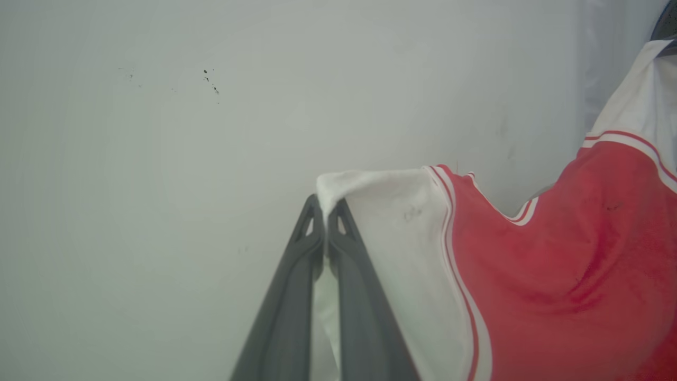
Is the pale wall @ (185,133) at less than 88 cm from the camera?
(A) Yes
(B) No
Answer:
A
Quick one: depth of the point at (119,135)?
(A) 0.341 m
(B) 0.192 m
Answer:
A
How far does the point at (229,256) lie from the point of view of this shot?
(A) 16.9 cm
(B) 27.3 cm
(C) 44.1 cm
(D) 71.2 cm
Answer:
C
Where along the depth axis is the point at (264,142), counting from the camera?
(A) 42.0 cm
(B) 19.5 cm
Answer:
A
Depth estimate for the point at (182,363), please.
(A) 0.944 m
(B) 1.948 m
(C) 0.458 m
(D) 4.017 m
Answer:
C
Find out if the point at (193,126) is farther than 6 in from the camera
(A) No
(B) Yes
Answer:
B
